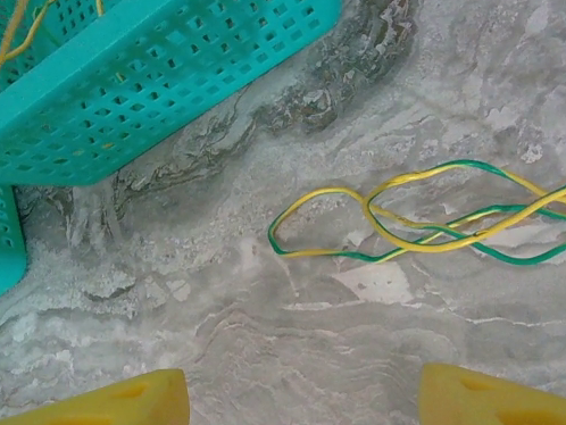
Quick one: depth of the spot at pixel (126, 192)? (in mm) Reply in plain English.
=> The z-distance from the camera to the spot at pixel (126, 192) is 282 mm.
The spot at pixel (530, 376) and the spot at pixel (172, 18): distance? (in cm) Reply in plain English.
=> Straight-line distance, the spot at pixel (530, 376) to the spot at pixel (172, 18): 19.7 cm.
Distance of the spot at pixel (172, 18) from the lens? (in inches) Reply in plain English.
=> Looking through the camera, the spot at pixel (172, 18) is about 6.8 in away.
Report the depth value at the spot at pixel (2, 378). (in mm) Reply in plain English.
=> The distance between the lens and the spot at pixel (2, 378) is 290 mm.
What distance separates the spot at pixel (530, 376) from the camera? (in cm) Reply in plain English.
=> In this image, the depth of the spot at pixel (530, 376) is roughly 16.8 cm.
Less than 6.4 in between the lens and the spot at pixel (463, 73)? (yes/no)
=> no
